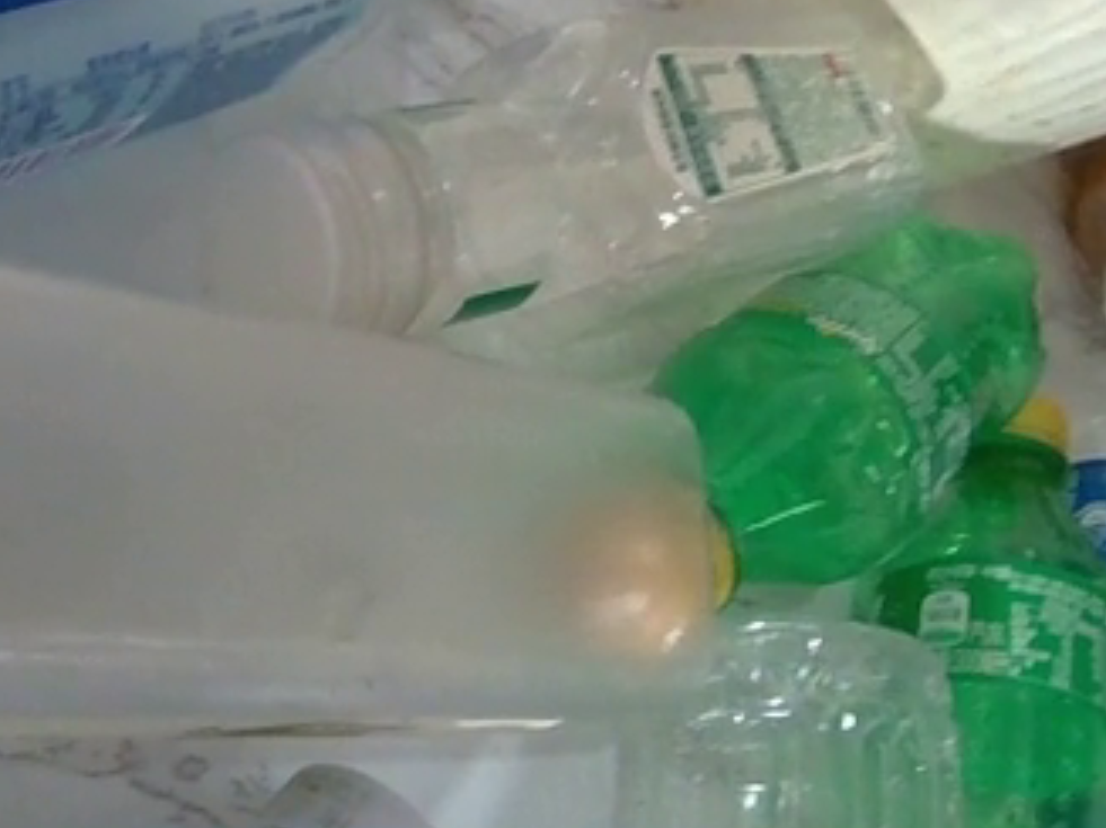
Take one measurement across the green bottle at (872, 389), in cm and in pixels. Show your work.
True span ≈ 5.6 cm
Endpoints: (817, 268), (926, 508)
Apparent span = sqrt((926 - 817)^2 + (508 - 268)^2) = 264 px
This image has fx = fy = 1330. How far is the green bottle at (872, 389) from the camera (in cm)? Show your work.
Depth = focal length * true span / apparent span = 1330 * 5.6 / 264 = 28.2 cm
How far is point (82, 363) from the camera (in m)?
0.16
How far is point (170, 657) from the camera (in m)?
0.16
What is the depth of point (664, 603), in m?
0.22
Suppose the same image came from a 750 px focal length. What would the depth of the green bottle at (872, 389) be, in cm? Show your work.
Depth = focal length * true span / apparent span = 750 * 5.6 / 264 = 15.9 cm
